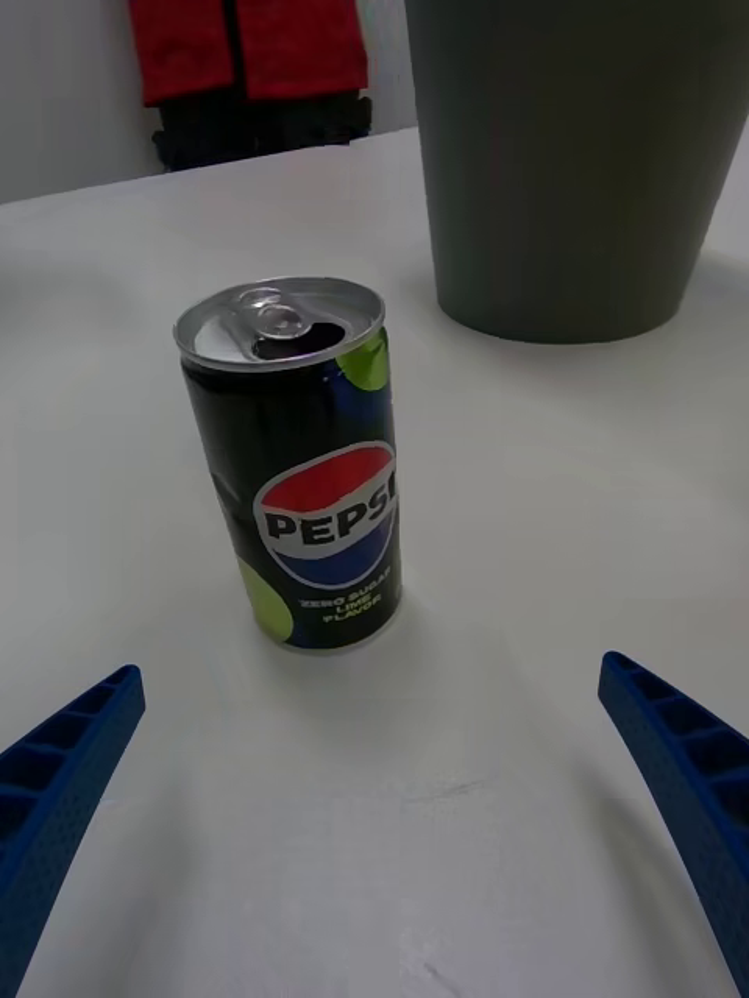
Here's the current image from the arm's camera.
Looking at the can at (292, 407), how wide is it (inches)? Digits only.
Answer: 1.9
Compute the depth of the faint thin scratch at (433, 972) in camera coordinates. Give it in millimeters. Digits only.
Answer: 127
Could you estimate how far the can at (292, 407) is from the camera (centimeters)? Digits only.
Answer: 13.8
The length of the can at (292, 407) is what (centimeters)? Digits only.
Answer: 11.0
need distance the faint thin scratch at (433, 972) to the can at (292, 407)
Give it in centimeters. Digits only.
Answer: 12.4
